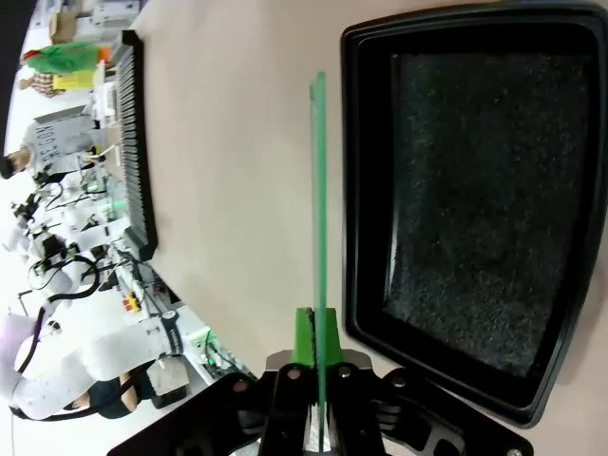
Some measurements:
For this image, determine the depth of the point at [480, 322].
=> about 16.0 cm
From where this photo was taken, how far away is the point at [100, 35]?
=> about 344.4 cm
What's the depth to the point at [475, 239]?
=> about 15.5 cm
So is the point at [427, 319] further from the camera than 10 cm, would you say?
=> yes
Would you say the point at [107, 106] or the point at [125, 257] is farther from the camera?
=> the point at [125, 257]
Camera distance of the point at [527, 349]?
=> about 13.9 cm
